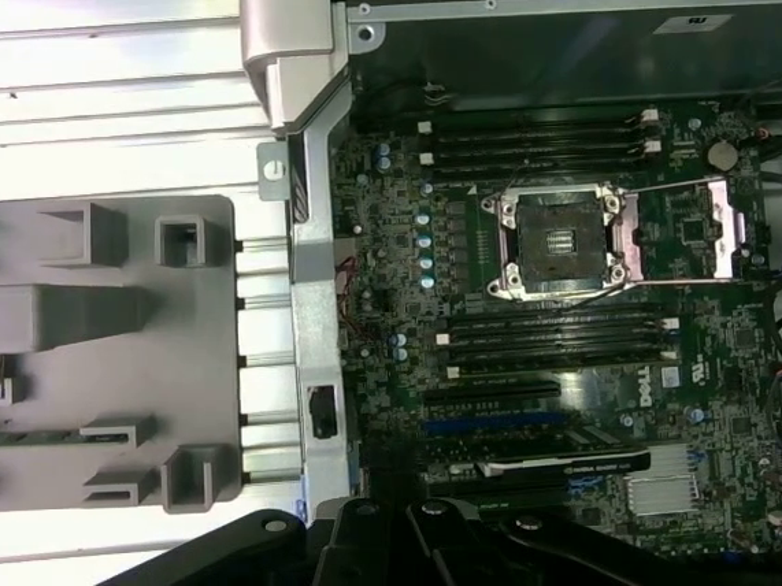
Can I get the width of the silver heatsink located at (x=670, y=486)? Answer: 4.6 cm
